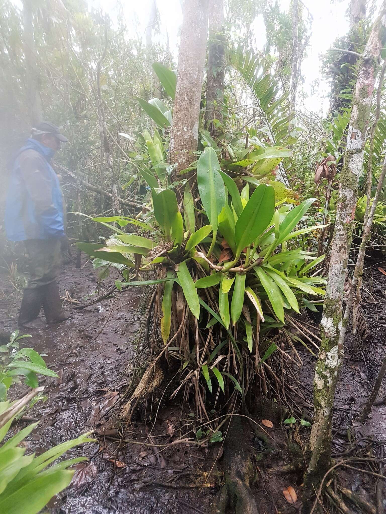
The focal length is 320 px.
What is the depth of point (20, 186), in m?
2.534
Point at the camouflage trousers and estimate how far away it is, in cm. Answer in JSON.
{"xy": [43, 261], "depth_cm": 272.0}
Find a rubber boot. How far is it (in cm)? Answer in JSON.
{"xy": [53, 304], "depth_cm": 279.8}
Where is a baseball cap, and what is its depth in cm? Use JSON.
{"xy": [49, 130], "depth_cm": 270.0}
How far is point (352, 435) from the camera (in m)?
1.557
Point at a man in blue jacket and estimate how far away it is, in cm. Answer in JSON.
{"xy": [37, 222], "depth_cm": 259.3}
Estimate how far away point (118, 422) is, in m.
1.661
